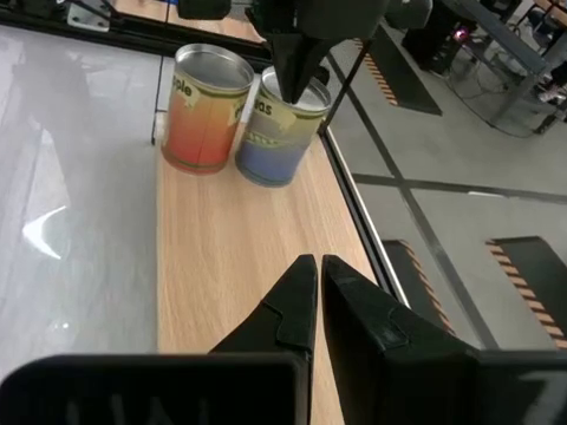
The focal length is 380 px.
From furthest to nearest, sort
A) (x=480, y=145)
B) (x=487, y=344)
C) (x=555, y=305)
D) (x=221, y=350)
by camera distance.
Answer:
(x=480, y=145), (x=555, y=305), (x=487, y=344), (x=221, y=350)

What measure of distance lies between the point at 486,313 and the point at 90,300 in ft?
5.555

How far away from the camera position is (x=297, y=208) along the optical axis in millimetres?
391

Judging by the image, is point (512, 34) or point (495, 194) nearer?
point (495, 194)

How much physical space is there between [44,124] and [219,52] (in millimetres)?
217

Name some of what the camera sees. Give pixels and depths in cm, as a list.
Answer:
- orange can [197,109]: 31.8 cm
- blue-and-yellow can [277,128]: 34.5 cm

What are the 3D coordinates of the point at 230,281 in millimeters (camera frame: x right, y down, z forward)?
(-43, 56, 315)

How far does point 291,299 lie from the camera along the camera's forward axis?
0.078m

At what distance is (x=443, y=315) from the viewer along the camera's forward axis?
152.8 centimetres

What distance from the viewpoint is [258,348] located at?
0.060 metres

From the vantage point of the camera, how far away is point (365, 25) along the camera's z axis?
0.771 ft

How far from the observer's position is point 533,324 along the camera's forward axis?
65.56 inches

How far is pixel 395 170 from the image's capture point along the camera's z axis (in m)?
2.116

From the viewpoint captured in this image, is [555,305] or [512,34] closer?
[555,305]

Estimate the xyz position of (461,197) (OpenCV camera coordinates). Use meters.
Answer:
(1.005, -0.083, 2.164)

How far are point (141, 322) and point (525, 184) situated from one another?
280.0 cm

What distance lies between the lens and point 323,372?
0.290 m

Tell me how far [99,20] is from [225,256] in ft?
1.394
